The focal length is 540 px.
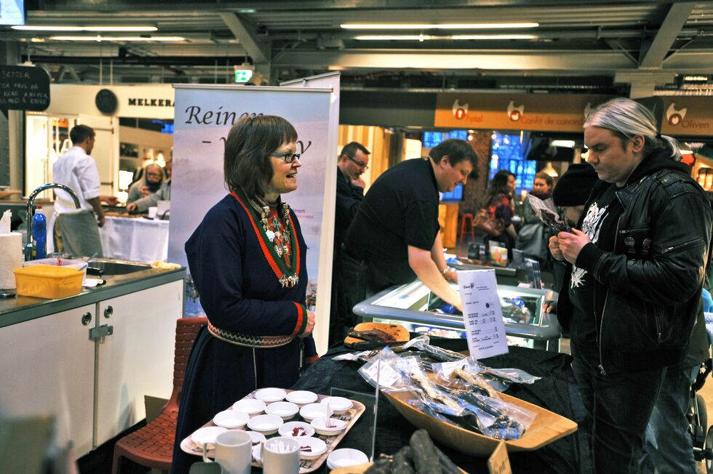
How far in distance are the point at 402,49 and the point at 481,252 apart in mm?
3603

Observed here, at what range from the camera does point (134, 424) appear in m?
3.11

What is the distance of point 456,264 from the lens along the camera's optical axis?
4.10 meters

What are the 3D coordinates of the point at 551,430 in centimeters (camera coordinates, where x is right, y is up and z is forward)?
(46, -45, 126)

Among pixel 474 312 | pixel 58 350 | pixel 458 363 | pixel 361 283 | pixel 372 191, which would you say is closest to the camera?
pixel 458 363

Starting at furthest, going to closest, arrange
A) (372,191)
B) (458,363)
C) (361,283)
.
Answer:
(361,283) → (372,191) → (458,363)

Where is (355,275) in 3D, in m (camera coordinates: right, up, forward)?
(-0.01, -0.28, 3.88)

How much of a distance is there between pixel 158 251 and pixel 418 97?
4464mm

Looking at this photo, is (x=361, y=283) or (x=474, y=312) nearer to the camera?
(x=474, y=312)

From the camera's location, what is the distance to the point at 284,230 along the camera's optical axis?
1.94 meters

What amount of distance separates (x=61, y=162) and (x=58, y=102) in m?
4.73

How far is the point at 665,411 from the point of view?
2150 mm

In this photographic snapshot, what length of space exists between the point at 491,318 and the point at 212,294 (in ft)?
3.17

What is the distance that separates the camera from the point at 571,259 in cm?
188

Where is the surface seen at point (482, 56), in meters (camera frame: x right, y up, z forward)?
(1.69, 2.44, 7.27)

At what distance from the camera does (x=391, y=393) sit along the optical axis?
132 cm

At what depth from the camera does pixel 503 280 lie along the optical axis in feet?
13.0

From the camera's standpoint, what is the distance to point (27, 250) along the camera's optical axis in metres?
2.95

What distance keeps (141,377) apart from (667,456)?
8.85 ft

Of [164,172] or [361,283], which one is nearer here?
[361,283]

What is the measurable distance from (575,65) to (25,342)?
6.82m

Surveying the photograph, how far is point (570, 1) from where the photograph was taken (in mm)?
5027

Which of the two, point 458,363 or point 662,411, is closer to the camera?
point 458,363
